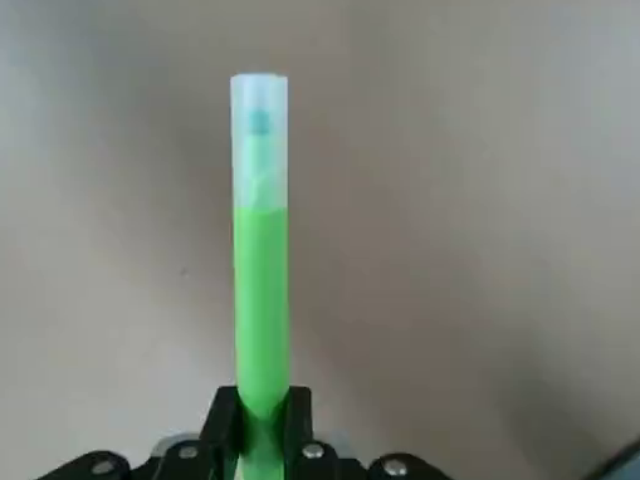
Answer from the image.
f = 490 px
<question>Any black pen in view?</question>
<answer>No</answer>
